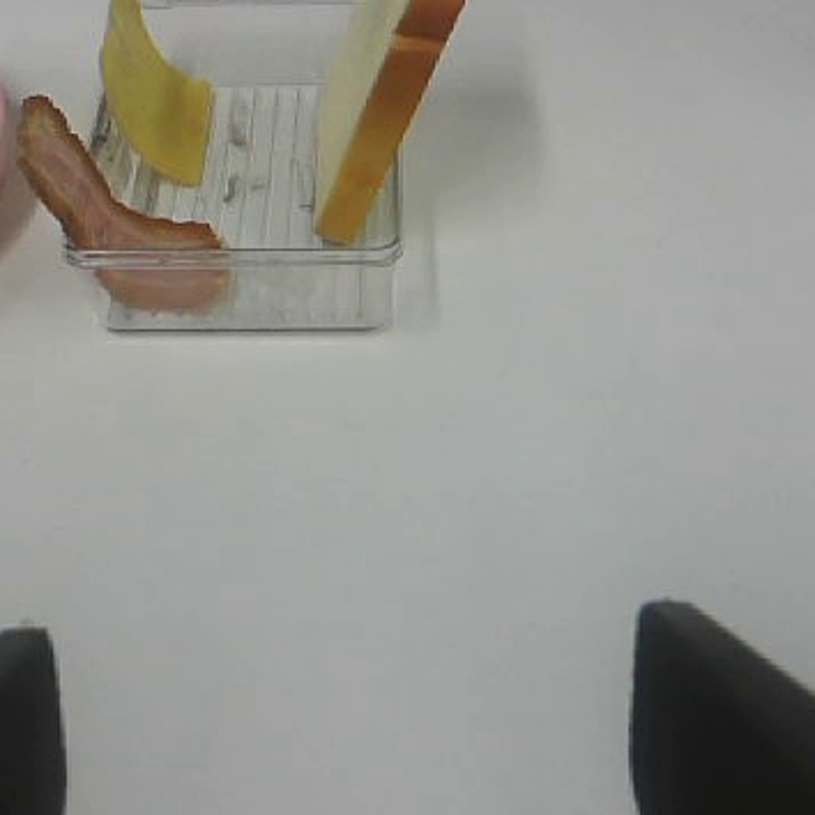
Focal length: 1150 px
Query: To protect a centred gripper from the bacon @ [65, 178], on which side should a bumper pad go, left or right?
Result: Left.
Query: Suppose the picture is rotated 360 degrees. Which side of the gripper would the bacon @ [65, 178] then be on, right or left?
Result: Left.
